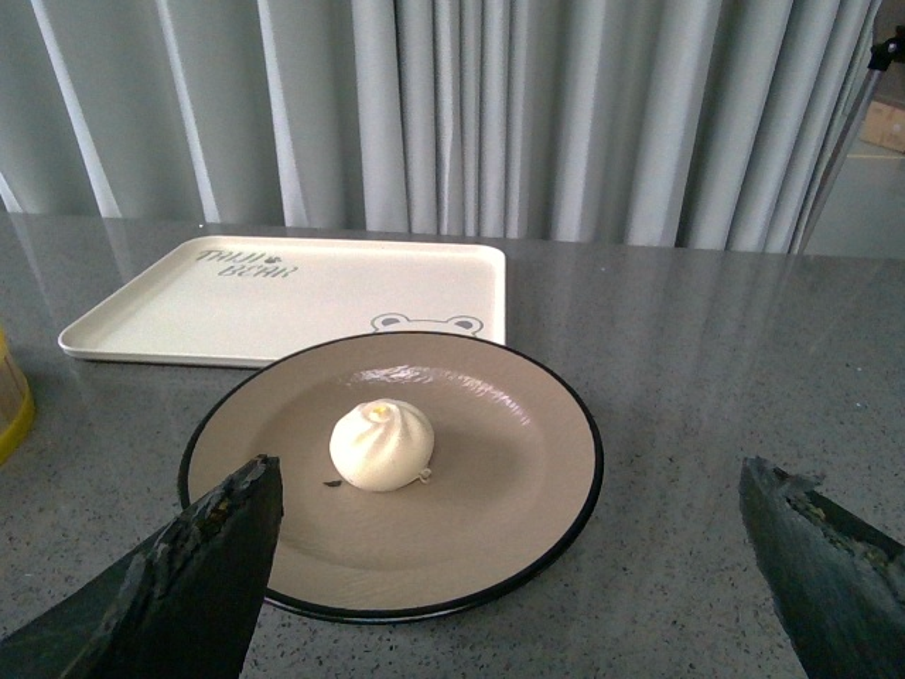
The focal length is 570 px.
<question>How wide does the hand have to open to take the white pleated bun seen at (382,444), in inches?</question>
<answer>I'd estimate 2.2 inches.</answer>
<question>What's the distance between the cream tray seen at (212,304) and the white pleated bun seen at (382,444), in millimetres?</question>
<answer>Best guess: 332 millimetres.</answer>
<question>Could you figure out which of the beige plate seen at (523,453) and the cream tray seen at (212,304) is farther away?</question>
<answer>It's the cream tray.</answer>
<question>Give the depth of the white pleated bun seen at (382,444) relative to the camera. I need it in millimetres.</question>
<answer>297 millimetres, roughly.</answer>
